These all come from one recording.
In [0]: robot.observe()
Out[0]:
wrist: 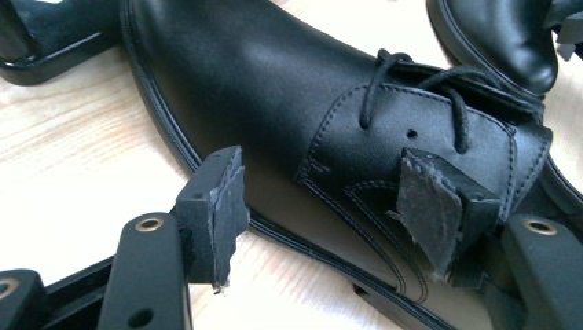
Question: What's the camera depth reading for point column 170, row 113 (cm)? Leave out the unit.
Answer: 14.9

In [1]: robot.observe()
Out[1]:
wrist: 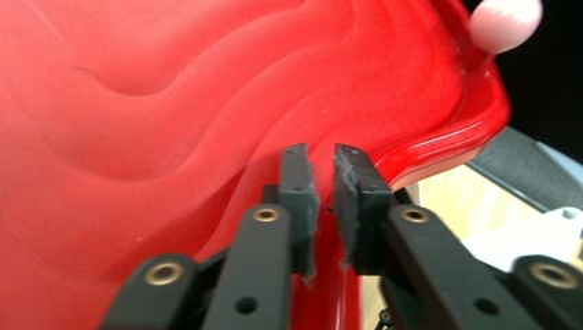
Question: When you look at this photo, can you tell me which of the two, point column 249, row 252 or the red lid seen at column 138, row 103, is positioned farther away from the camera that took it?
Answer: red lid seen at column 138, row 103

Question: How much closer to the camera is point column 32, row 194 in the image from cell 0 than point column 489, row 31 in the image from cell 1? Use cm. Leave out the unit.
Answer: 3.0

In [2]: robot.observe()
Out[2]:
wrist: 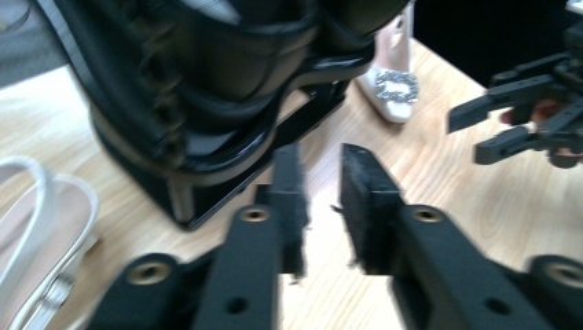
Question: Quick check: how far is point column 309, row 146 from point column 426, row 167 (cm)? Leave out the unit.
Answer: 15.5

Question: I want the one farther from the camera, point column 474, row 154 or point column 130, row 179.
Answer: point column 130, row 179

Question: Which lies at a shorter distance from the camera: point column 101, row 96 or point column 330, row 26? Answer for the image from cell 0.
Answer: point column 101, row 96

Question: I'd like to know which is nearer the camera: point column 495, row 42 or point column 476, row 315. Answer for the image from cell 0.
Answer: point column 476, row 315

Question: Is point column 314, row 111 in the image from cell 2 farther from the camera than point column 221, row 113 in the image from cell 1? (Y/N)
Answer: Y

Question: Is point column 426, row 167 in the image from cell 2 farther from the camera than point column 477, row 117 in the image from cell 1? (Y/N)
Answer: Y

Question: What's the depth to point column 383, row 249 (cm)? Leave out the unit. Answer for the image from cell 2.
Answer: 8.1

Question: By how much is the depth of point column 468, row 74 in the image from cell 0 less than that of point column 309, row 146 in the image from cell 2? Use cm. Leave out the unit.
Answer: 24.6

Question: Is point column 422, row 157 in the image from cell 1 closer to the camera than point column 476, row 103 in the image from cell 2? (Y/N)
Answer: Y

